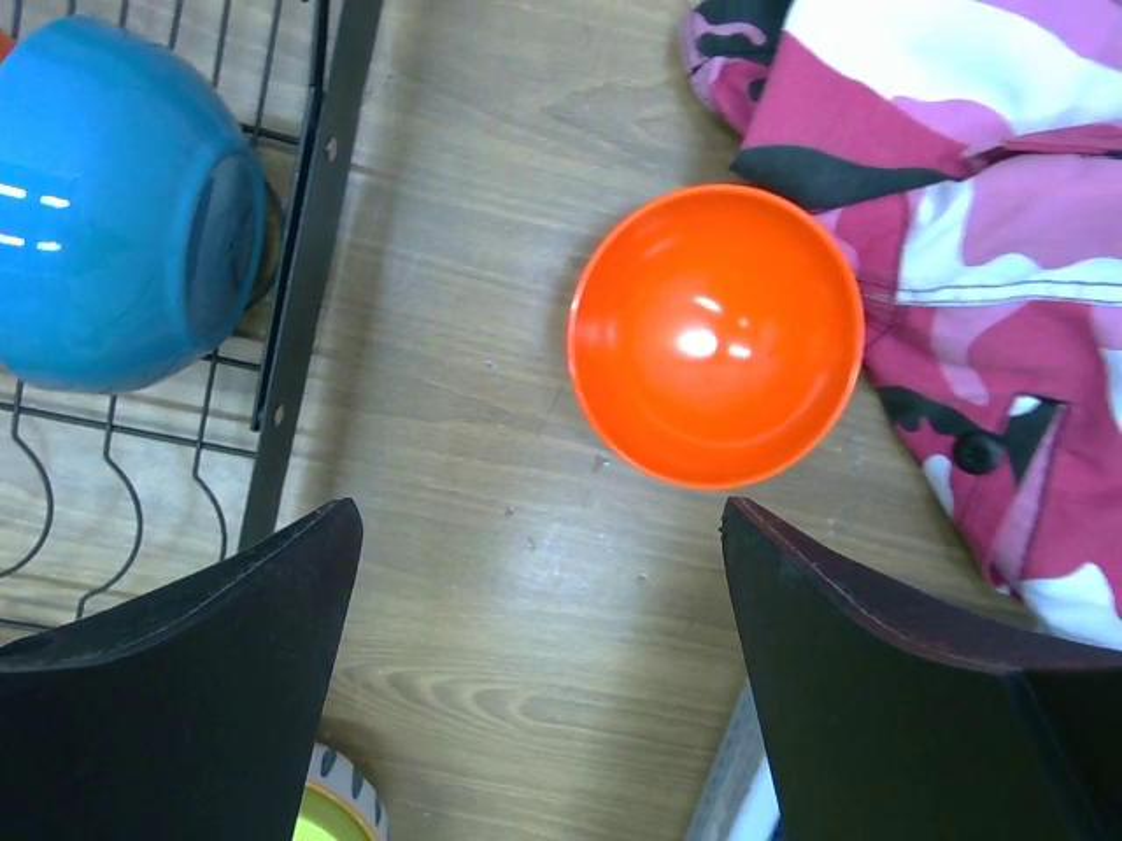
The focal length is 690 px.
The true width of the red-orange bowl at (719, 325) is 11.1 cm.
The pink camouflage garment sits 25.3 cm from the camera.
